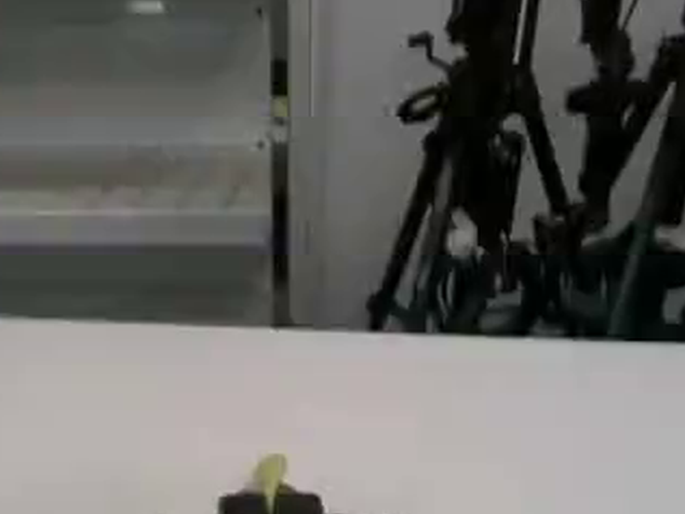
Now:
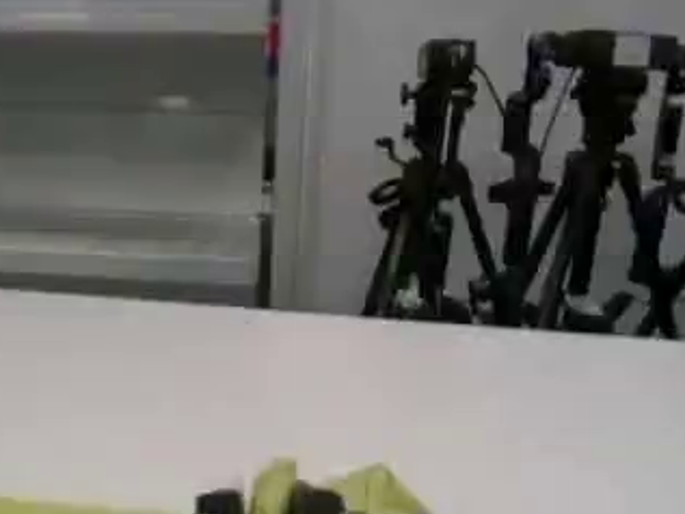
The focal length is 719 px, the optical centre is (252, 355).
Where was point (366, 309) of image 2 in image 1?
[395, 263]
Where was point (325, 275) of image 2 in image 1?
[342, 211]
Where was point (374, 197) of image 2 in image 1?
[404, 112]
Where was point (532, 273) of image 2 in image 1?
[618, 202]
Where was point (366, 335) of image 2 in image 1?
[508, 381]
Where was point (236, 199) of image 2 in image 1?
[234, 126]
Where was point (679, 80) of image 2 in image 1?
out of view
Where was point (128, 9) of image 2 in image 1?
out of view
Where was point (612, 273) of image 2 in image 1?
out of view
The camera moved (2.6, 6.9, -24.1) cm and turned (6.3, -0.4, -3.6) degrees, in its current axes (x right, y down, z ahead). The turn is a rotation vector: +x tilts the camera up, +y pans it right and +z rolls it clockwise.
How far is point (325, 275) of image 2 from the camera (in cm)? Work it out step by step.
Match in image 1: (342, 211)
Lens distortion: small
Without the rotation = (342, 211) rotated by (-6.3, 0.4, 3.6) degrees = (352, 298)
Parallax in x = 352 − 325 = 27 px
Pixels from centre = 352 − 252 = 100 px
Depth = (focal length × move right − pixels from centre × move ahead) / parallax = (719 × 2.6 − 100 × (-24.1)) / 27 = (1869.4 − (-2410)) / 27 = 4279.4 / 27 = 158.5 cm
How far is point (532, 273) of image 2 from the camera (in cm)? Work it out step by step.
Match in image 1: (618, 202)
Lens distortion: small
Without the rotation = (618, 202) rotated by (-6.3, 0.4, 3.6) degrees = (625, 306)
Parallax in x = 625 − 532 = 93 px
Pixels from centre = 625 − 252 = 373 px
Depth = (focal length × move right − pixels from centre × move ahead) / parallax = (719 × 2.6 − 373 × (-24.1)) / 93 = (1869.4 − (-8989.3)) / 93 = 10858.7 / 93 = 116.8 cm
